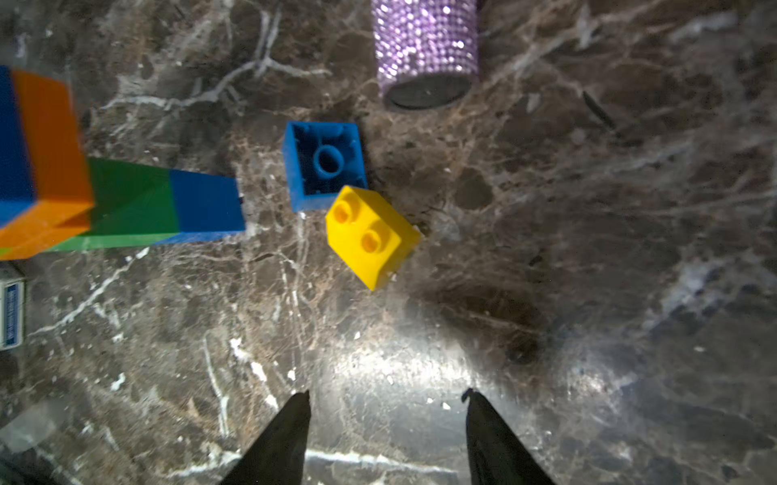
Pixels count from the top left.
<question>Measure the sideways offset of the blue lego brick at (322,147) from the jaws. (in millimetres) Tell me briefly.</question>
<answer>From here, 30 mm to the left.</answer>
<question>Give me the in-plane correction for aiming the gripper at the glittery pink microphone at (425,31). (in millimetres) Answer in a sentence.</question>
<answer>The offset is 12 mm to the right and 107 mm up.</answer>
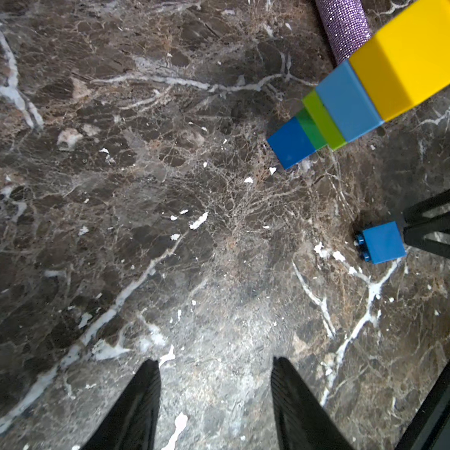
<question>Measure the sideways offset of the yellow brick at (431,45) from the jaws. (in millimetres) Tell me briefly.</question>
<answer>From here, 84 mm to the right.</answer>
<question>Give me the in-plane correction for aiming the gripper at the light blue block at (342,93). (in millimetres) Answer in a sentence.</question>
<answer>The offset is 61 mm to the right and 84 mm up.</answer>
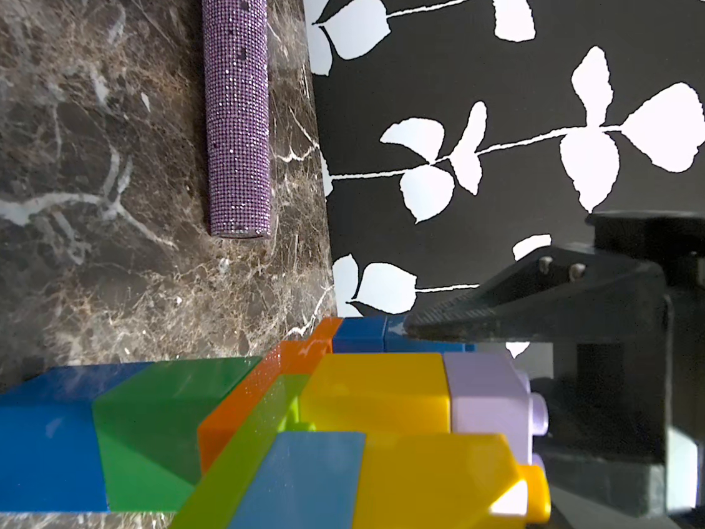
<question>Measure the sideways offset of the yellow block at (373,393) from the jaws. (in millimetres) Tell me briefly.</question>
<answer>From here, 2 mm to the right.</answer>
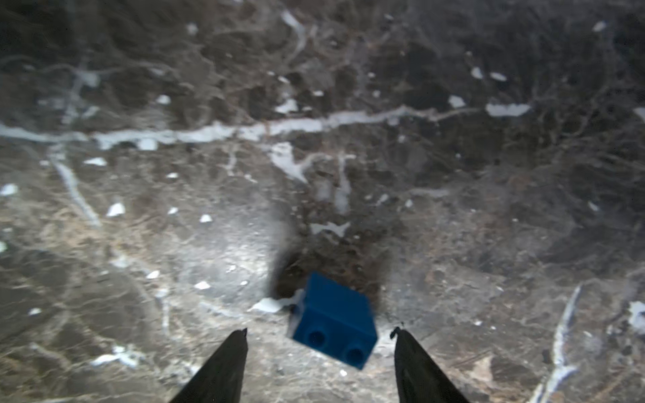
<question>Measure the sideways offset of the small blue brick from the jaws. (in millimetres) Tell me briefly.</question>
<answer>From here, 5 mm to the right.</answer>
